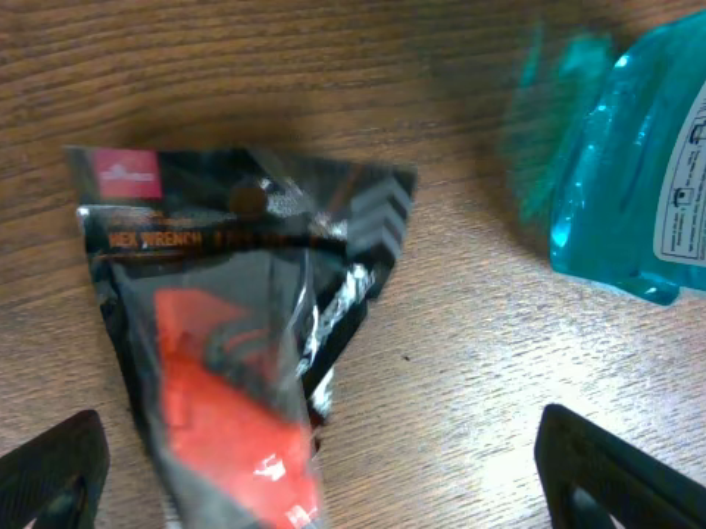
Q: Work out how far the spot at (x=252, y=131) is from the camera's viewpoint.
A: 0.130m.
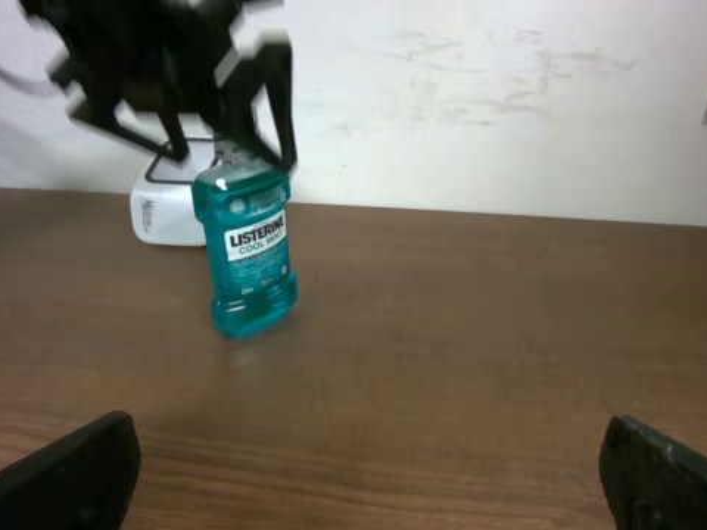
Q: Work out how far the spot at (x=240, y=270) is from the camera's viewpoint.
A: 0.361m.
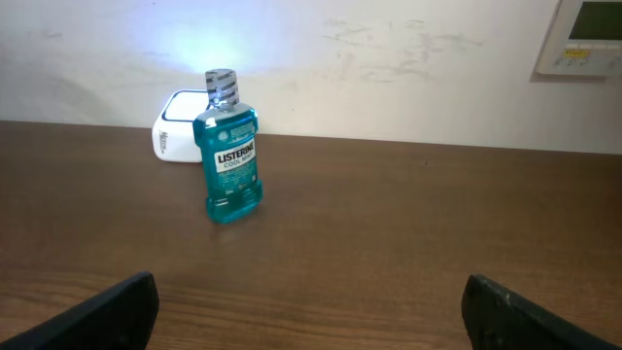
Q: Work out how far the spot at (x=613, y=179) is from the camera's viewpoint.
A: 0.510m.
